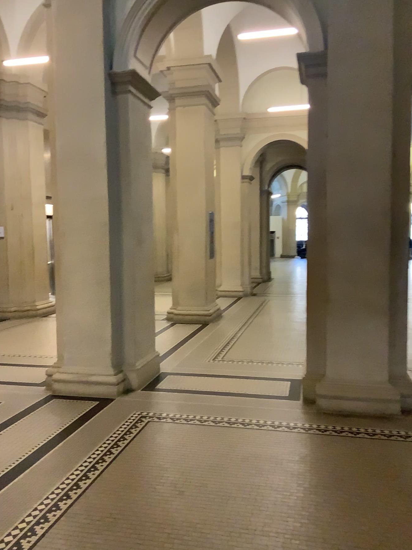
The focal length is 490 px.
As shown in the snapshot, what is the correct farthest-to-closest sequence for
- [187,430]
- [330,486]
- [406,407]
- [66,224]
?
[66,224] → [406,407] → [187,430] → [330,486]

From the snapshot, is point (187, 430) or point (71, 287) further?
point (71, 287)

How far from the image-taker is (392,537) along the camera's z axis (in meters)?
2.55

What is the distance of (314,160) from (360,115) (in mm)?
526

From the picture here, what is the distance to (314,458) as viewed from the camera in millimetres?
3438

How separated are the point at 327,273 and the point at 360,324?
53 centimetres

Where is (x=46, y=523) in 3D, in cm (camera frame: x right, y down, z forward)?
(-87, 135, 270)

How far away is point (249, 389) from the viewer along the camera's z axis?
4.88 metres

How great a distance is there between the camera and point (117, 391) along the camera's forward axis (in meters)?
4.88

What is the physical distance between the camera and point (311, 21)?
4.34m

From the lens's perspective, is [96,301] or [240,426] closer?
[240,426]

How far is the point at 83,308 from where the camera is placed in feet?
16.3

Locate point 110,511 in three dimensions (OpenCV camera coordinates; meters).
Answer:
(-0.54, 1.34, 2.80)

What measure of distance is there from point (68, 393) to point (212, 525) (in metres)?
2.58

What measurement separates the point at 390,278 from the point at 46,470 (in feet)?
10.5

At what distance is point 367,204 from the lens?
425 cm

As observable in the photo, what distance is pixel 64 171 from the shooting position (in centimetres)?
490

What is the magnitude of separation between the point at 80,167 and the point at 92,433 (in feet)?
8.33

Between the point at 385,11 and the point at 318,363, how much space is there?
3108 mm

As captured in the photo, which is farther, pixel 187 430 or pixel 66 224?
pixel 66 224

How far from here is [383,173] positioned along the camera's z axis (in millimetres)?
4253

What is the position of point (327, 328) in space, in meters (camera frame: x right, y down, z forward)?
(1.12, 0.50, 4.51)

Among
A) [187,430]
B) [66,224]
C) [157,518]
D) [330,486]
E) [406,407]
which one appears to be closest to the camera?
[157,518]
